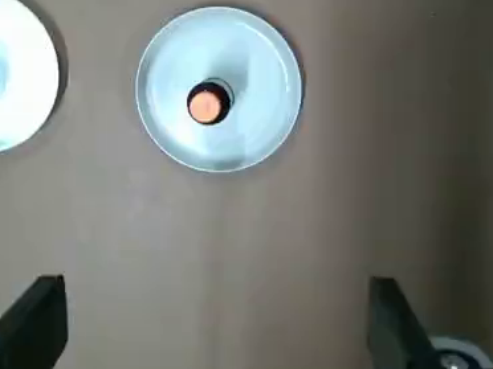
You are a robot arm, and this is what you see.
Ignoring left-right and up-down, how far ahead of the fingers along the approach axis is the white plate seen at (x=228, y=45)? I need it in m. Roughly is fine. -> 0.44 metres
Figure out if the end effector must move up or down in its own image frame to point at the white plate seen at (x=228, y=45). -> Up
